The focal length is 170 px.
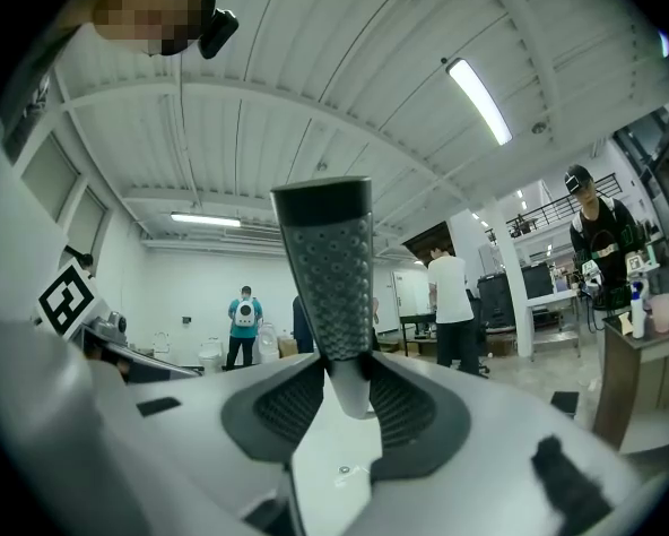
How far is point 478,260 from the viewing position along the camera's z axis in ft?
10.888

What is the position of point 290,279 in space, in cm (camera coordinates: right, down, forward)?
(-107.7, 29.2, 418.0)

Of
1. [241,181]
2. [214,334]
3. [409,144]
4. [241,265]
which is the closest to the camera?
[409,144]

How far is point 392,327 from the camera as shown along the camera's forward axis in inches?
200.99

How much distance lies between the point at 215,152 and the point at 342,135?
5.123 feet

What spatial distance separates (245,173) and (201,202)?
89.0 cm

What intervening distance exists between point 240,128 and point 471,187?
3.651 metres

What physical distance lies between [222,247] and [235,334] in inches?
71.34

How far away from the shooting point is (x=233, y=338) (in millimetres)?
2777

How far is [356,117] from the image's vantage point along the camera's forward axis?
1459 millimetres

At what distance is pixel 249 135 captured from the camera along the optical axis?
1.551m

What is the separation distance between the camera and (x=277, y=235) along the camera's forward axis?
11.402ft

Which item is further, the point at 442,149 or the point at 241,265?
the point at 241,265

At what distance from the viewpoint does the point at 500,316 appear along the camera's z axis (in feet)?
6.927

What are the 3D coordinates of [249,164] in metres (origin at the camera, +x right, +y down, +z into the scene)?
(-1.136, -1.352, 1.951)

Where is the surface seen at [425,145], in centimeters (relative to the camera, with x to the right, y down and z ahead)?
(114.6, -160.0, 175.6)

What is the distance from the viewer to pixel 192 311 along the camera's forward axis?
3.047 m

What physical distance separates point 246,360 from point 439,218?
4.672 meters

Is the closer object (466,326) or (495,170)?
(466,326)

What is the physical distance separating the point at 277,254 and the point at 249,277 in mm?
861

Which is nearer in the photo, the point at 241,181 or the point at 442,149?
the point at 442,149

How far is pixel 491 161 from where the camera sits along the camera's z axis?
1.781 meters

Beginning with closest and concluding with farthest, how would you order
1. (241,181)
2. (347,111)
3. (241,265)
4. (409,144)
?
1. (347,111)
2. (409,144)
3. (241,181)
4. (241,265)
